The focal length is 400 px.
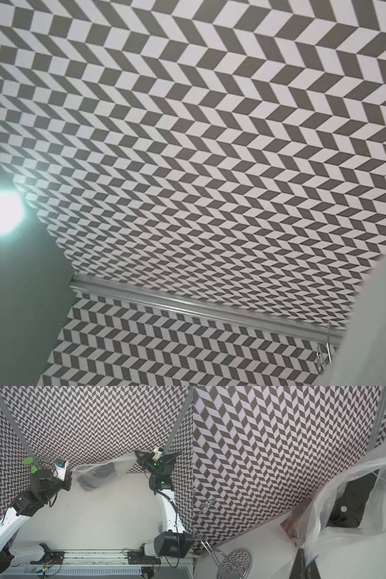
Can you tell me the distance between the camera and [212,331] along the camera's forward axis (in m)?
0.87

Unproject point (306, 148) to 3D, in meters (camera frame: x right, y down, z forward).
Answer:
(0.138, -0.049, 0.470)

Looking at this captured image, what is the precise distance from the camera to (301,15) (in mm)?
347

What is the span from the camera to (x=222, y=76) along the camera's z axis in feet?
1.37

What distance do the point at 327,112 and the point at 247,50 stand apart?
109mm

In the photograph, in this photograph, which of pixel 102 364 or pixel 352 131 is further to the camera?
pixel 102 364

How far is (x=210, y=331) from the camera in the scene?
0.87 m

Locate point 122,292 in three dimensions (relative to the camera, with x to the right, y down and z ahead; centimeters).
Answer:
(-15.2, 20.8, 89.8)

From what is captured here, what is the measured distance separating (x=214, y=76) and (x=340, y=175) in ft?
0.66

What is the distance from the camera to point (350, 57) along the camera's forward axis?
36.5 centimetres

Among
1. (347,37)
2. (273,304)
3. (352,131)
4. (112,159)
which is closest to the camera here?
(347,37)

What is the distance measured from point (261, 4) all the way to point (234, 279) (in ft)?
1.74

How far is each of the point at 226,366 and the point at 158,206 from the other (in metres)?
0.40

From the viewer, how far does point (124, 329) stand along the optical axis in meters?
0.87

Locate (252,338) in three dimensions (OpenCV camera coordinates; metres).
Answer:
(0.134, 0.298, 0.857)

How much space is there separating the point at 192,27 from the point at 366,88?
18.0 centimetres

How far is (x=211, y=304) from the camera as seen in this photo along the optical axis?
88.3 cm

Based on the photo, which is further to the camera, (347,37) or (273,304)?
(273,304)

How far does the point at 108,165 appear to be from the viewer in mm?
590

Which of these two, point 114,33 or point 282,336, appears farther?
point 282,336

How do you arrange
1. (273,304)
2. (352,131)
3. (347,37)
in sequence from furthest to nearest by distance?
(273,304), (352,131), (347,37)

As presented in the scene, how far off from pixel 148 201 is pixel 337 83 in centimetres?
34.5

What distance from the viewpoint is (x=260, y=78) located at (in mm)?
408
